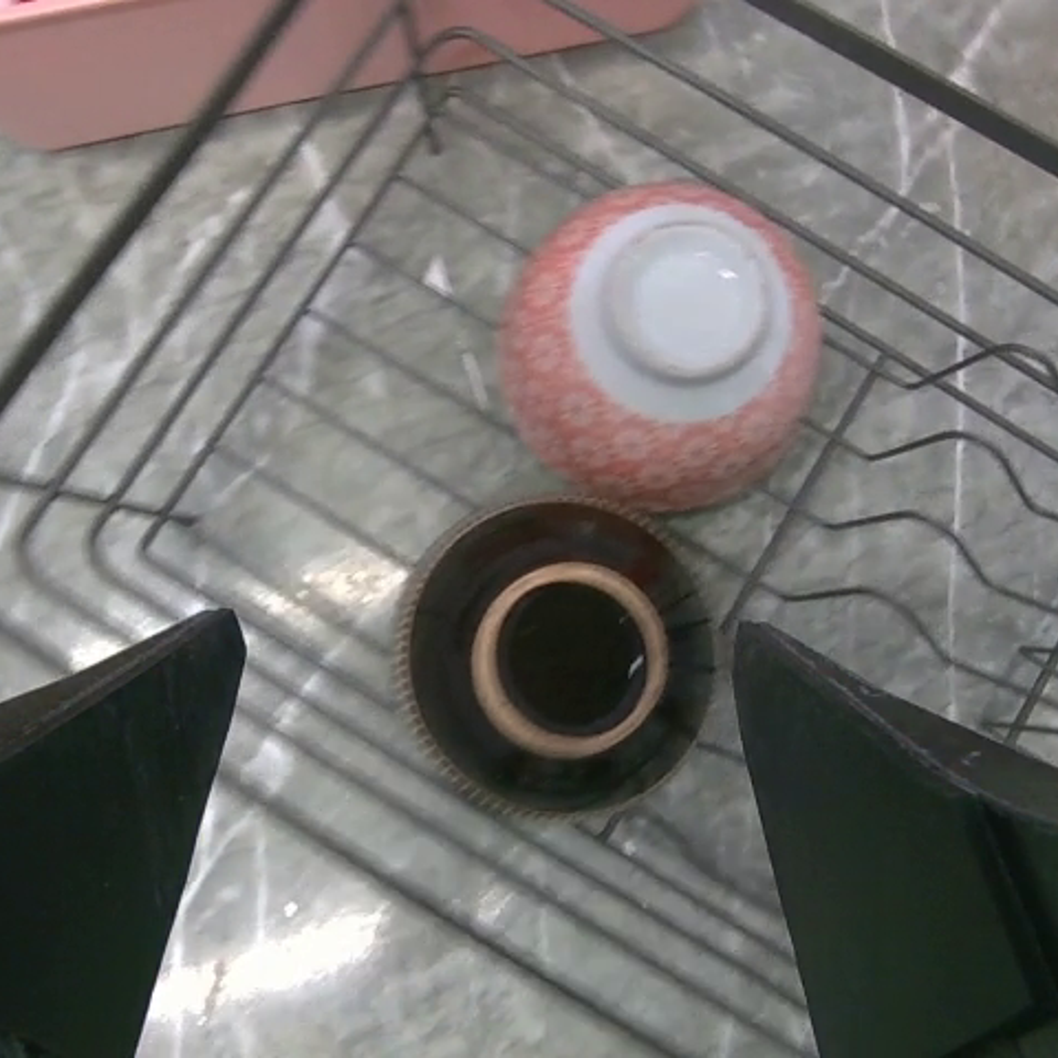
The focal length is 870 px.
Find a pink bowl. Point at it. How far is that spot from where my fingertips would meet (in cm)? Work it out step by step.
Where the fingertips would meet: pixel (485, 637), depth ≈ 14.9 cm
Pink bowl: pixel (662, 320), depth ≈ 25.7 cm
Ahead = object depth − fingertip depth = 25.7 − 14.9 = 10.8 cm
Right of the fingertips ≈ 4.9 cm
Down from the fingertips ≈ -8.2 cm
Total distance = √(ahead² + right² + down²) = √(10.8² + 4.9² + (-8.2)²) = 14.4 cm
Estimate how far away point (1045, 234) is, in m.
0.352
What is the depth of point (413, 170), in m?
0.344
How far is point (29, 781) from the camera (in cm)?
8.5
